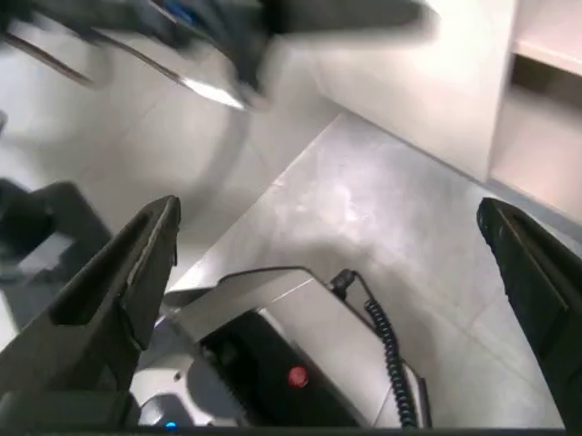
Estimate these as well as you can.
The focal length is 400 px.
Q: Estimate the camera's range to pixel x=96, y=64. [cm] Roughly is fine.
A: 59 cm
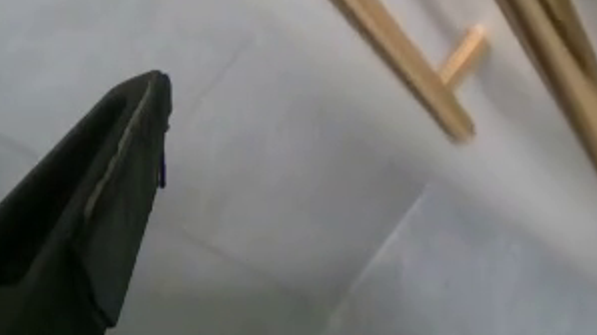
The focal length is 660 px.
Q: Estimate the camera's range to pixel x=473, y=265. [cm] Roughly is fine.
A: 83 cm
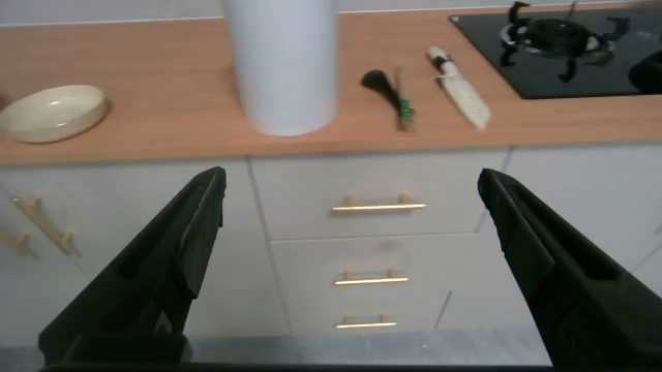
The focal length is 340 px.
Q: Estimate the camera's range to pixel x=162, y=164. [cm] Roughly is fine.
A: 46 cm
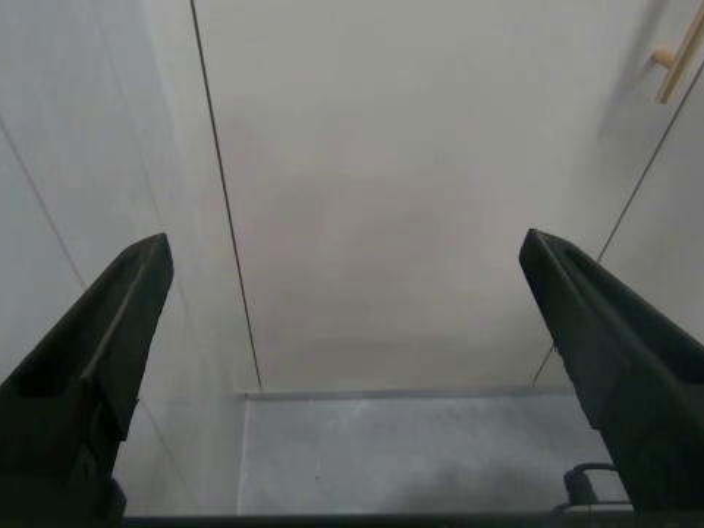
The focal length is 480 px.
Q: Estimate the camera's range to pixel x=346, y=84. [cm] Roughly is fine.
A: 39 cm
